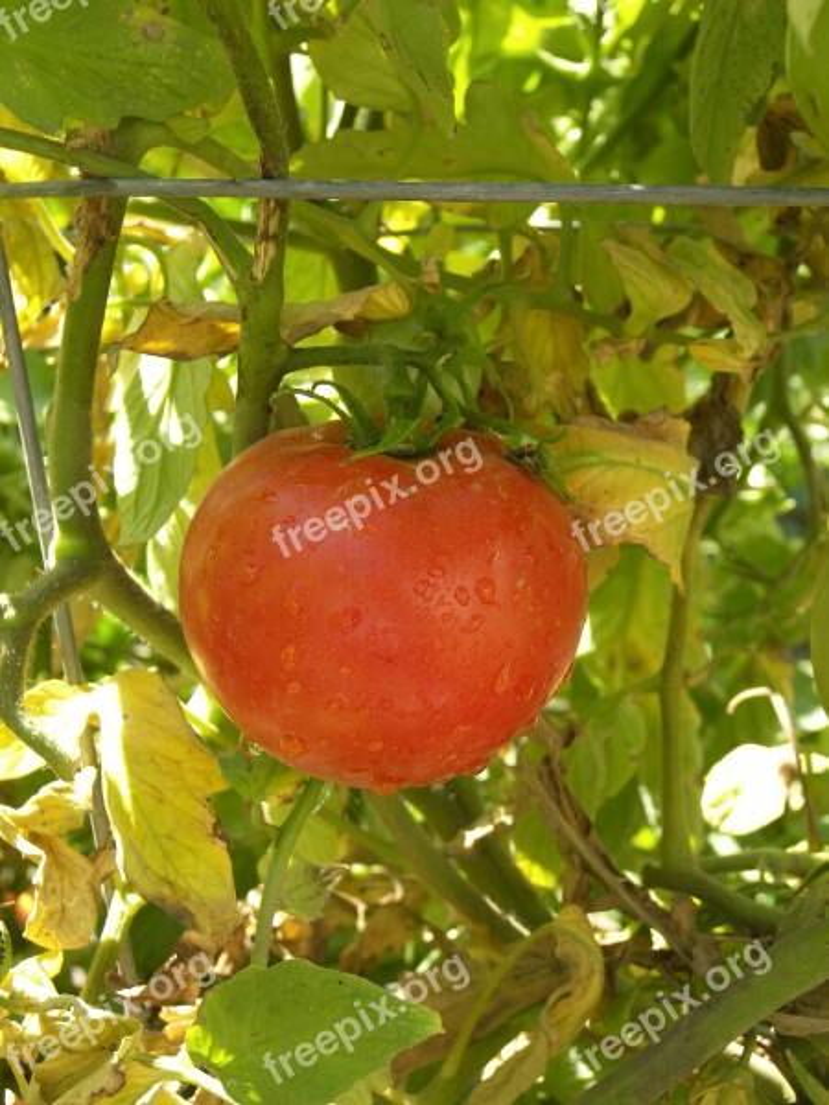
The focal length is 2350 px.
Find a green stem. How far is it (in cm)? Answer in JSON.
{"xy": [675, 708], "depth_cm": 56.1}
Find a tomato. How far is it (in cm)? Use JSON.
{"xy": [380, 604], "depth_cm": 43.6}
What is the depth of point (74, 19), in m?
0.456
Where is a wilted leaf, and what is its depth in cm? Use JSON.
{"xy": [225, 321], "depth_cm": 47.3}
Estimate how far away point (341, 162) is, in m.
0.540
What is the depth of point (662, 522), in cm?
50.1
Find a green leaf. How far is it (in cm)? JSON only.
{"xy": [441, 155], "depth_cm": 53.8}
